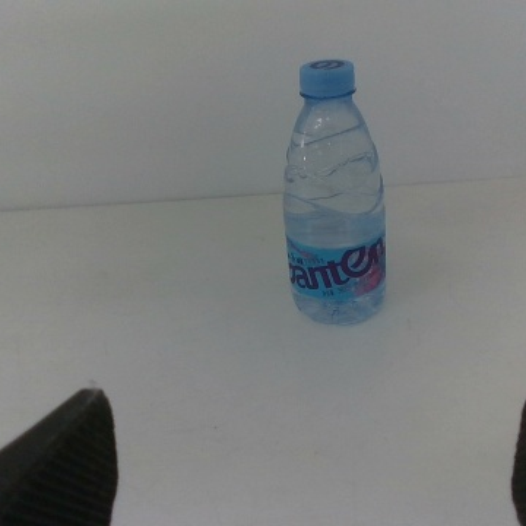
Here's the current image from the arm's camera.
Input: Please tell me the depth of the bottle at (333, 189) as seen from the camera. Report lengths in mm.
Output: 392mm
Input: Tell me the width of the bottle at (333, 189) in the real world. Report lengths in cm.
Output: 5.9cm
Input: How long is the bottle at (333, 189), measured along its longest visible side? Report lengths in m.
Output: 0.164m
